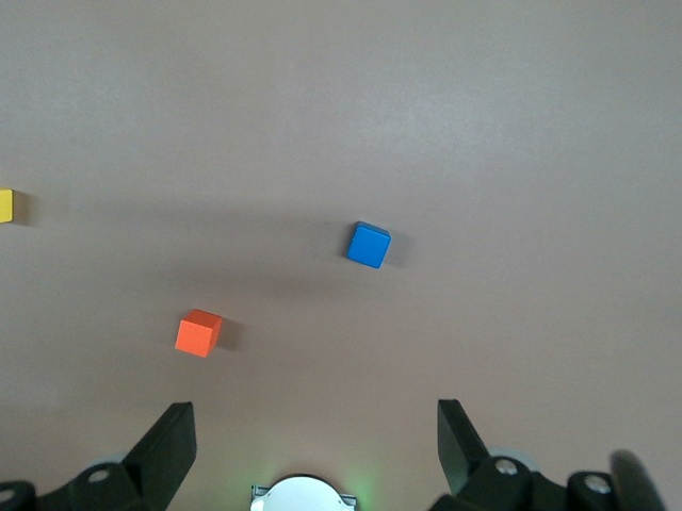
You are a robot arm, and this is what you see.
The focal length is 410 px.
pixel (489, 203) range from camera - 60.6 cm
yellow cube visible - Yes
